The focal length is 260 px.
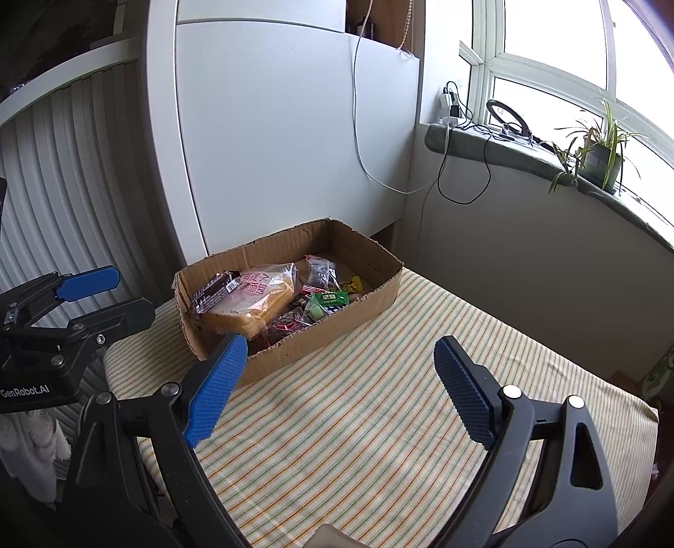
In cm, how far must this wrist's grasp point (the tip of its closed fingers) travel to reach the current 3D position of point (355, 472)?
15.2

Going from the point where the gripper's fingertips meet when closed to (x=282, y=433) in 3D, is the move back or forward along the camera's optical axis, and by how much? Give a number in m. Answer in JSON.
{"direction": "forward", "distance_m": 0.073}

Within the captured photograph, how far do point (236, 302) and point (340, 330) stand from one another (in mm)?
119

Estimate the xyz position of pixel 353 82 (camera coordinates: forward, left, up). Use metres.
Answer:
(0.416, -0.030, 0.361)

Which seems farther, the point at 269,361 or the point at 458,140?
the point at 458,140

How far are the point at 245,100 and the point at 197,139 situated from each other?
8.9 cm

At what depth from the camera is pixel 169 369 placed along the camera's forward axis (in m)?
0.24

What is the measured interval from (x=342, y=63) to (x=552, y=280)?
0.72 meters

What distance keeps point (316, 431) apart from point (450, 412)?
137 millimetres

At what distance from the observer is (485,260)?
25.72 inches

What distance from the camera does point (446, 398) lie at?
0.766 feet

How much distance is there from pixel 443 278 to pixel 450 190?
284 millimetres

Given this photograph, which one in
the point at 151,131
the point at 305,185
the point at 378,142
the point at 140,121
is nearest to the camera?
the point at 151,131

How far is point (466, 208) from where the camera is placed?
0.64 m

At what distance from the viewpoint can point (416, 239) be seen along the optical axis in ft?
2.63

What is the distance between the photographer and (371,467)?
0.18m

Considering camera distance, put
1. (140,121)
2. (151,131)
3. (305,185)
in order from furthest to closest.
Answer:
(305,185)
(140,121)
(151,131)

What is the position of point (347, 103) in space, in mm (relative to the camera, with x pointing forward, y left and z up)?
(437, -18, 318)

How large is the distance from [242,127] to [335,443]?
403 mm

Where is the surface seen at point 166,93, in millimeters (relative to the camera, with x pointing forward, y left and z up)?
(204, 203, 204)

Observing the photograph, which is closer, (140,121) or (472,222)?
(140,121)

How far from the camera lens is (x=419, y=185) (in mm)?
716

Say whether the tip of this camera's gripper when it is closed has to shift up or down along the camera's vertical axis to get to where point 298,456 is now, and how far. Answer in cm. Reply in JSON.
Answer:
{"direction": "down", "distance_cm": 13.4}

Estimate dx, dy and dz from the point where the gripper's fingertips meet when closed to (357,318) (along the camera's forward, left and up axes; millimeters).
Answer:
(162, -20, -22)

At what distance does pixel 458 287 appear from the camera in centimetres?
75.7

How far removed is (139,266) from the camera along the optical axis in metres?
0.39
